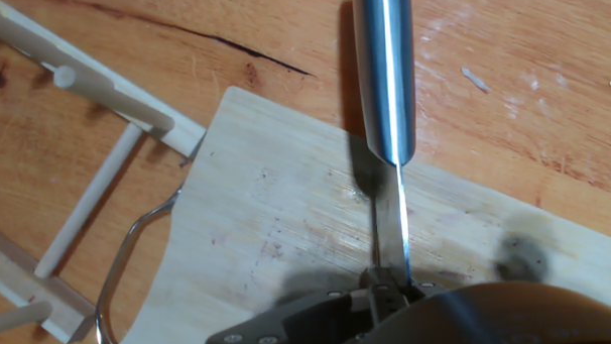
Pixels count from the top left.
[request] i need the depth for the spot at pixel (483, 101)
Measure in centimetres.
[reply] 26.5 centimetres
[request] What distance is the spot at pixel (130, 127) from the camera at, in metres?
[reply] 0.270 metres
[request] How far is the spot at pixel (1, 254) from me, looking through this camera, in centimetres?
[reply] 26.4 centimetres
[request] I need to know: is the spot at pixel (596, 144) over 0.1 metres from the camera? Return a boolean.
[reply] True
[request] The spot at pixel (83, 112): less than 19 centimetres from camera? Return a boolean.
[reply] False
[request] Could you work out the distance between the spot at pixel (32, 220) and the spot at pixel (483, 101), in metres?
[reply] 0.279 metres
